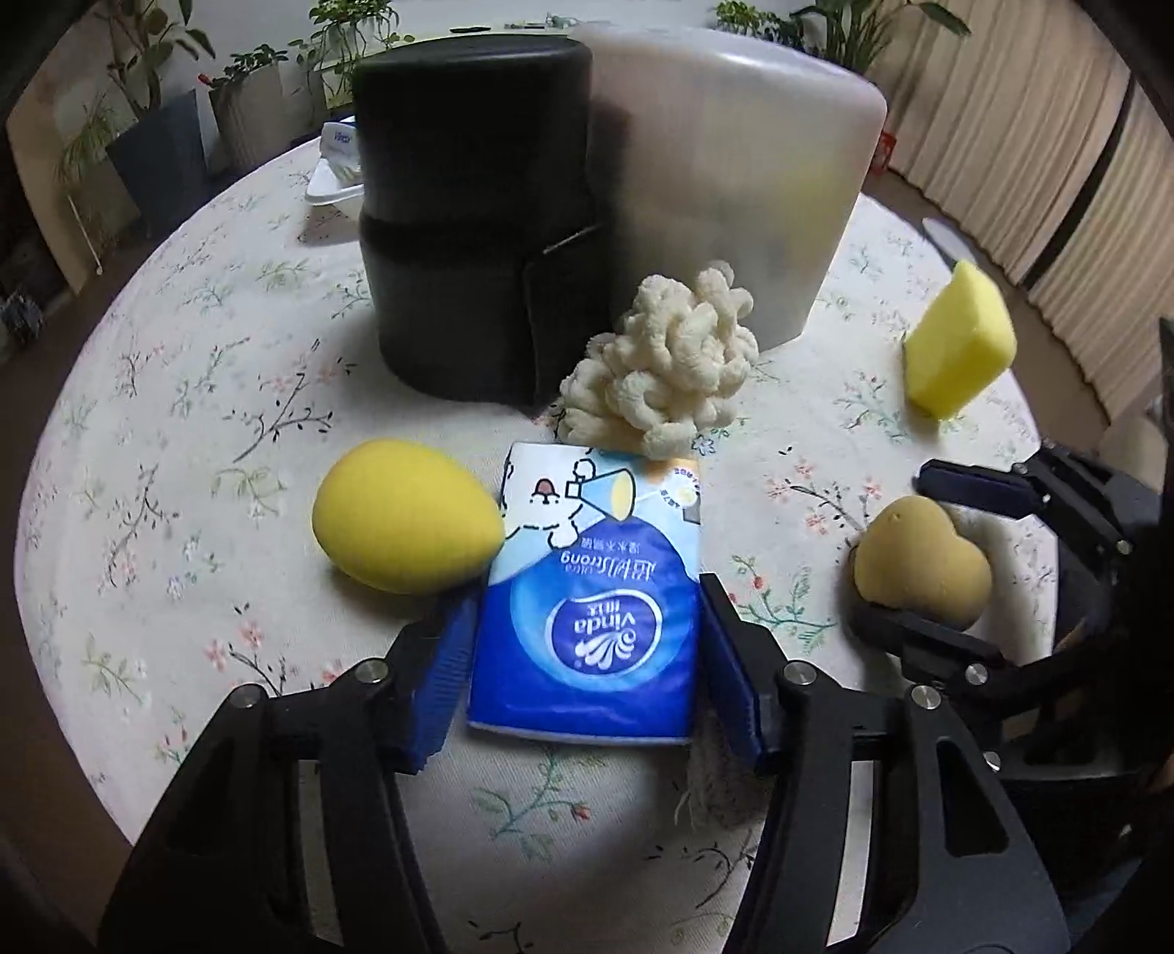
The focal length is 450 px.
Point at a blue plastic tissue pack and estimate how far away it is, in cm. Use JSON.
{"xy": [588, 595], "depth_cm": 10.1}
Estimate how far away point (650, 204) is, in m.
0.124
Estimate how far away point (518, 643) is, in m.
0.096
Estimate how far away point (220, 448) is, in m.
0.136
